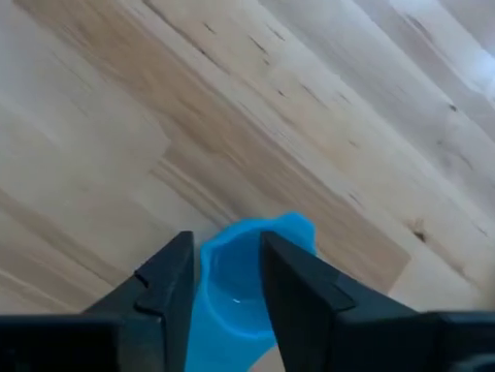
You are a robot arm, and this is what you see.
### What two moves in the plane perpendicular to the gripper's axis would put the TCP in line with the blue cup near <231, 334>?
Go 6 millimeters right and 73 millimeters down.

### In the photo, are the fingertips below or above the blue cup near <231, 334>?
The fingertips appear above the blue cup near <231, 334> in the photo.

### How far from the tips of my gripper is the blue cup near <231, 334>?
The blue cup near <231, 334> is 81 millimeters away.

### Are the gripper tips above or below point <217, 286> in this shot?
The gripper tips appear above point <217, 286> in the shot.

